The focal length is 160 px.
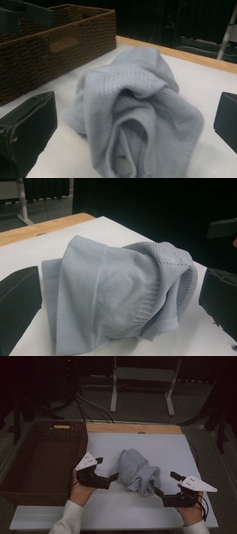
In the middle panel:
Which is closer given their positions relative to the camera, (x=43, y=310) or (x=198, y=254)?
(x=43, y=310)

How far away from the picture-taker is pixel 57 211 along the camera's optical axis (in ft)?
6.605

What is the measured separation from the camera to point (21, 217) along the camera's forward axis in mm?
1621

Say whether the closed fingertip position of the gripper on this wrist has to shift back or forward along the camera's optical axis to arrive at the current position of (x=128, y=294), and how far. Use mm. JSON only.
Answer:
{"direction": "forward", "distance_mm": 82}

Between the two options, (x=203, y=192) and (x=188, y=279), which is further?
(x=203, y=192)

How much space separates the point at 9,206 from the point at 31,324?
213.8 cm

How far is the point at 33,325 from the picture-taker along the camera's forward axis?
9.11 inches

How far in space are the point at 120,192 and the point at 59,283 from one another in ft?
3.532

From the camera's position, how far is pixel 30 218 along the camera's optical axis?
1.725m

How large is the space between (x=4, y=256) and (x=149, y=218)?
0.826 metres

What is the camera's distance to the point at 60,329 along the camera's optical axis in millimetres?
205

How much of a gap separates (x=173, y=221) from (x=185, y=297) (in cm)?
73.5

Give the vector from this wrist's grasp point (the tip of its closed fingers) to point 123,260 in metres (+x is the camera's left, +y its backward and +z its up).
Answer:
(-0.006, -0.109, 0.012)

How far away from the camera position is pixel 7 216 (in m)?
1.646

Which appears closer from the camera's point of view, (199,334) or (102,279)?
(102,279)

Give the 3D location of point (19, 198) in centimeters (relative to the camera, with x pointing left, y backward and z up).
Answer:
(96.6, -148.7, 67.0)

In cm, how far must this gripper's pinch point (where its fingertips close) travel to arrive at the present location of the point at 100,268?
10.2

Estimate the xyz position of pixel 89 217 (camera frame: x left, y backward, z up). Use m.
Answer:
(0.117, -0.628, 0.194)

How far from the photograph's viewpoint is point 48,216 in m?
1.874

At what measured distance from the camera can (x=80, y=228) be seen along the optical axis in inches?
19.66

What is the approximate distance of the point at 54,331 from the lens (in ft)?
0.763

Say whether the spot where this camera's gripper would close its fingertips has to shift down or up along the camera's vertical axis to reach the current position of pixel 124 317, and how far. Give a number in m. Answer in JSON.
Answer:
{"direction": "down", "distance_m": 0.059}

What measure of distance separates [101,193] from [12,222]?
0.997 metres

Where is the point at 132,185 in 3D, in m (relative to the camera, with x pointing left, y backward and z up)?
(-0.084, -1.026, 0.513)

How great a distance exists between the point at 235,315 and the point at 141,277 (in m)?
0.130

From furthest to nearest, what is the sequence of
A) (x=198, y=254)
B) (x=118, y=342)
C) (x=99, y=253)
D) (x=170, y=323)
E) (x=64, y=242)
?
1. (x=198, y=254)
2. (x=64, y=242)
3. (x=118, y=342)
4. (x=99, y=253)
5. (x=170, y=323)

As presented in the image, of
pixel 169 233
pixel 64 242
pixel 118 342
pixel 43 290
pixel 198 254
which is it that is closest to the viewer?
pixel 118 342
